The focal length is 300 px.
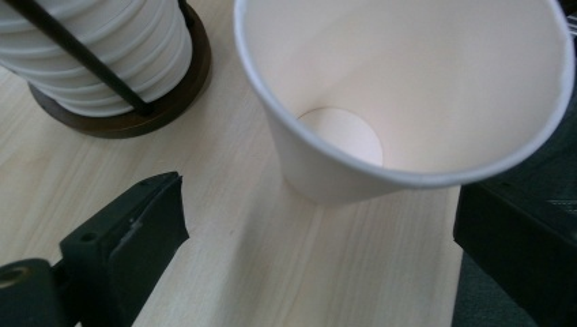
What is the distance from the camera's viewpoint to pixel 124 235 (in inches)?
2.50

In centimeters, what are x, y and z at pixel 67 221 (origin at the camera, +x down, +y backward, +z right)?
(3.1, -16.0, -12.1)

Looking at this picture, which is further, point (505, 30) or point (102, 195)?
point (102, 195)

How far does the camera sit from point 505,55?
0.093 m

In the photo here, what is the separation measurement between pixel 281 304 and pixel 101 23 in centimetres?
15.1

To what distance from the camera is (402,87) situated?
14.2 cm

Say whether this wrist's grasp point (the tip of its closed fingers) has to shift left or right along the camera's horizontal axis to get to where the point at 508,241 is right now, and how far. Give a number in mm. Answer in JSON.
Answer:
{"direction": "right", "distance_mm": 43}

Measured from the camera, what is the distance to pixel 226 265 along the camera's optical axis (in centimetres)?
15.9

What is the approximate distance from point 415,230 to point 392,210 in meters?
0.017

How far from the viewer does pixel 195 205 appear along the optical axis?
6.59 inches

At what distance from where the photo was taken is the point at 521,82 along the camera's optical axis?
0.287 ft

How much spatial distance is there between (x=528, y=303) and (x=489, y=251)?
0.043 feet

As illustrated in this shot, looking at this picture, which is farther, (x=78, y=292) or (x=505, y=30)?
(x=505, y=30)

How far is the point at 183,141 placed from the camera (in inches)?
7.01

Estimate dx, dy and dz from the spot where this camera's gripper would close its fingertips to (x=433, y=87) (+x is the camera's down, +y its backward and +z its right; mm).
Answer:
(-40, -12, 52)

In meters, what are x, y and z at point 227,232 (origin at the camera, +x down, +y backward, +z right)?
(0.038, -0.164, -0.034)

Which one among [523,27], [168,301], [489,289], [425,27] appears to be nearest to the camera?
[523,27]

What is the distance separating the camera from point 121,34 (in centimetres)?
12.5

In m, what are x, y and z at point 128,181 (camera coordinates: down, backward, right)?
(0.010, -0.169, -0.092)

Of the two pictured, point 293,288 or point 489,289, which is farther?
point 489,289

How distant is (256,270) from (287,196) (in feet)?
0.143

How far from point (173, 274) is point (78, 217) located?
0.204ft

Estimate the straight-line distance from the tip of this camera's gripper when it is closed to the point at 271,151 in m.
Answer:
0.070

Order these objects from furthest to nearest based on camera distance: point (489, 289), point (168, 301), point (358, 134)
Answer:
point (489, 289), point (358, 134), point (168, 301)

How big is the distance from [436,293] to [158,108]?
185 mm

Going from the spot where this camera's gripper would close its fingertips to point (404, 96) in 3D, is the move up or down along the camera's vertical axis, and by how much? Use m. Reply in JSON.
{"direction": "up", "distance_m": 0.040}

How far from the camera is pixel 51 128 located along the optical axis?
17.5cm
